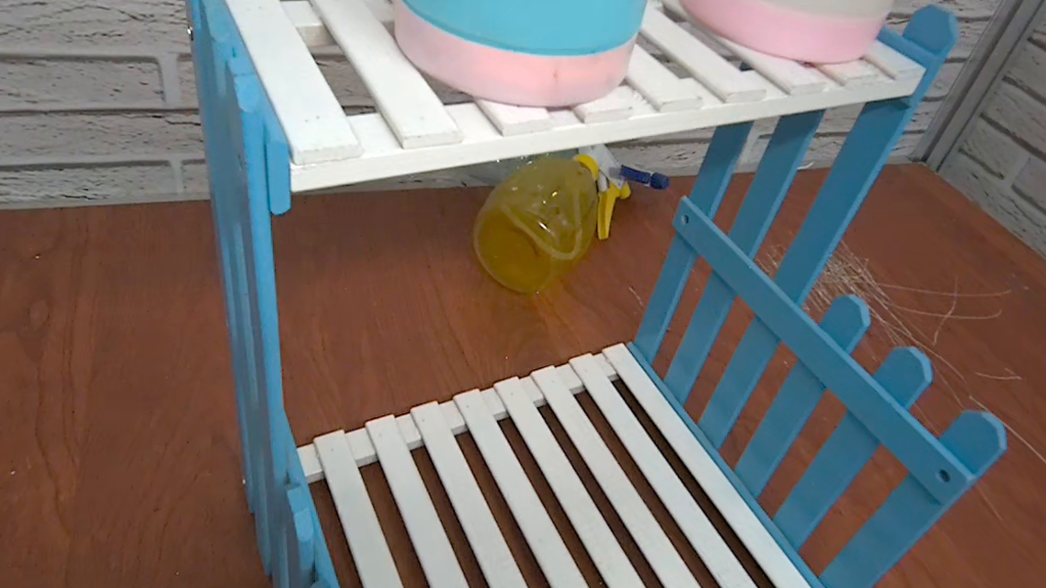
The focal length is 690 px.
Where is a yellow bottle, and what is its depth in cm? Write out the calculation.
Pixel: (534, 240)
Edge pixels: (499, 185), (586, 254)
Size in the image = √((586 − 499)² + (254 − 185)²) = 111 px
True size ≈ 8.8 cm
Distance from the camera = focal length × true size ÷ size in the image = 690 × 8.8 ÷ 111 = 54.7 cm
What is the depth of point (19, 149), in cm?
57.1
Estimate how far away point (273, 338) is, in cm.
21.6
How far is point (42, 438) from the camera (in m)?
0.422
